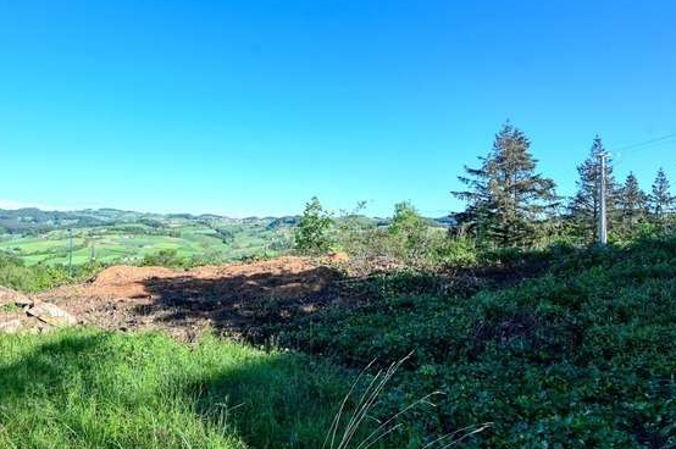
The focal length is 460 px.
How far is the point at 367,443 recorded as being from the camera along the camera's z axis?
294cm

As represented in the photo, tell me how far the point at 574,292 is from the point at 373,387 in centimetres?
393

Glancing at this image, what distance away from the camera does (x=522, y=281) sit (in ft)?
26.4

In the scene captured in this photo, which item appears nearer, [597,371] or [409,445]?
[409,445]

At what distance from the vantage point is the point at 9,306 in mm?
6429

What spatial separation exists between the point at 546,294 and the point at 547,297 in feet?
0.18

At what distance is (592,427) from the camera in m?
2.87

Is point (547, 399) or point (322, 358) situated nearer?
point (547, 399)

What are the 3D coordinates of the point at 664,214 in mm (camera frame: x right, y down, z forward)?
(27654, -865, 41927)

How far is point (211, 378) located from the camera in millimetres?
3857

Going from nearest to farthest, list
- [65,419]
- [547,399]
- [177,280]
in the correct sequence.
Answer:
[65,419]
[547,399]
[177,280]

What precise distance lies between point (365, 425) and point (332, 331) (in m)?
3.07

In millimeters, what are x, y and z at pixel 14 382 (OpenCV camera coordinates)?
(-2579, 1260, 3475)

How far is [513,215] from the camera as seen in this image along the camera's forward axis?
3126 centimetres

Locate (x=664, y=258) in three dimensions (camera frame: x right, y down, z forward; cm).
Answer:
(546, 57, 829)

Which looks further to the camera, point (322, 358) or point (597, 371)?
point (322, 358)

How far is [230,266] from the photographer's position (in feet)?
44.1

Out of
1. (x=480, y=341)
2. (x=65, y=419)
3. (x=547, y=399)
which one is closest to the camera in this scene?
(x=65, y=419)

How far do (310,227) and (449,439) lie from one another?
18011 mm

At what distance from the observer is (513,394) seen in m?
3.69

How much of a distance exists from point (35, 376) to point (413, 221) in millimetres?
18756

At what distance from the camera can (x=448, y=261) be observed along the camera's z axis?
34.1ft

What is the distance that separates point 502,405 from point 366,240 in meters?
13.0
